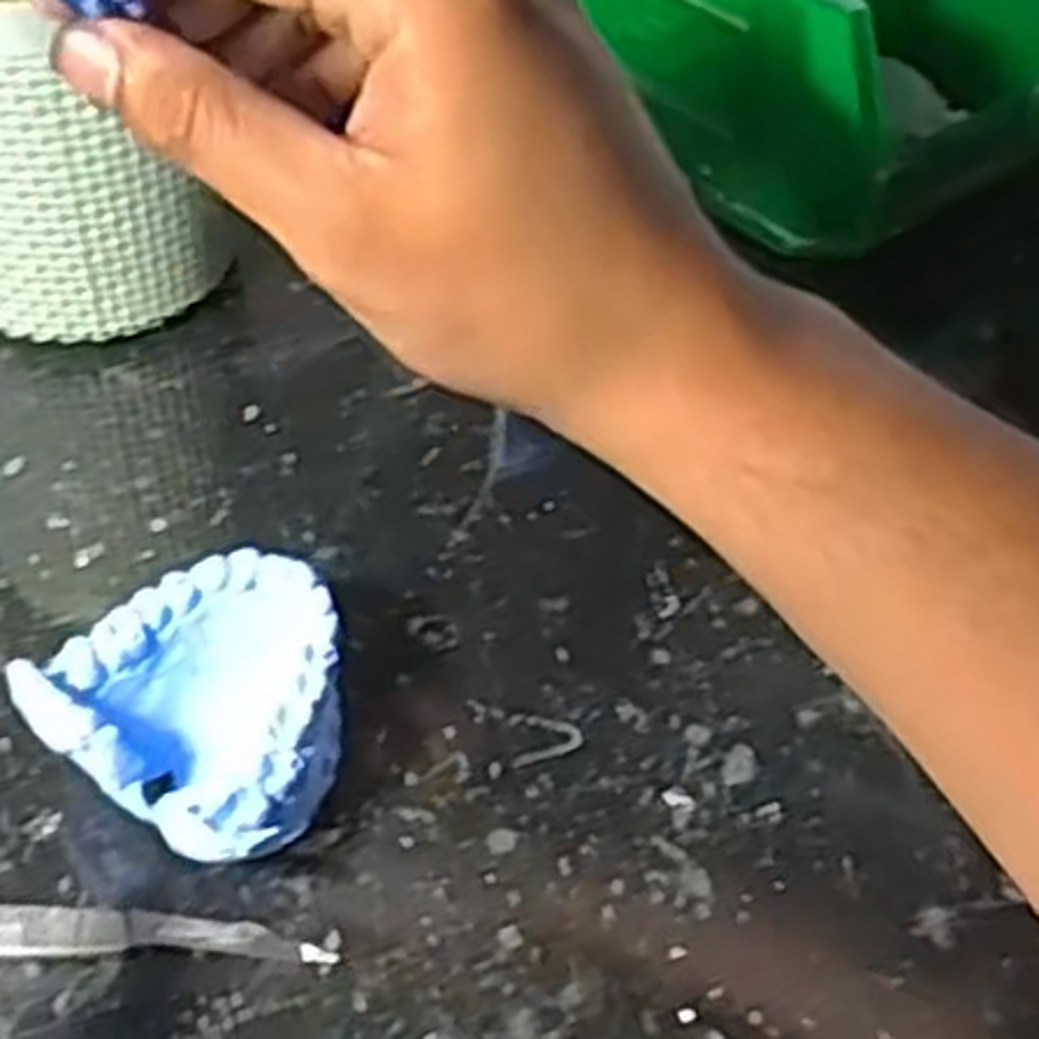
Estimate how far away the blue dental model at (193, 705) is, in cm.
31.9
